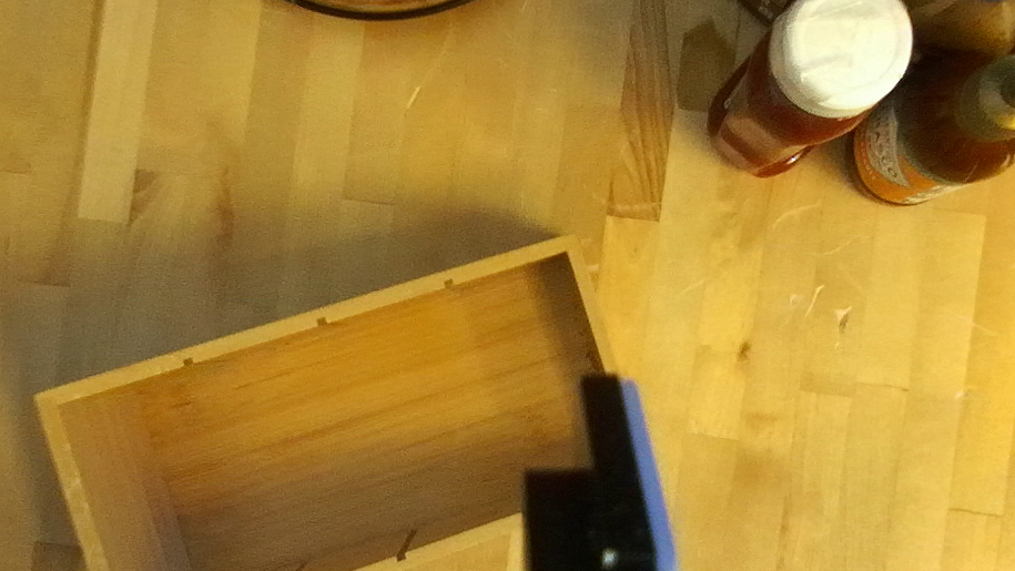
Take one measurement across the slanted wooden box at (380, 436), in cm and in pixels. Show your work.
Physical size ≈ 26.7 cm
Opposite edges: (76, 531), (606, 366)
Size in pixels = √((606 - 76)² + (531 - 366)²) = 555 px
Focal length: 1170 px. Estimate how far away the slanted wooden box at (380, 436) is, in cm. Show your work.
Distance = focal length × physical size / size in pixels = 1170 × 26.7 / 555 = 56.3 cm
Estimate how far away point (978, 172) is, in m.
0.50
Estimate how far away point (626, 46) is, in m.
0.62
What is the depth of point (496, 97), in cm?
61.9
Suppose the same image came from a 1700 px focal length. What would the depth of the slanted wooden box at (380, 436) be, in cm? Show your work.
Distance = focal length × physical size / size in pixels = 1700 × 26.7 / 555 = 81.8 cm
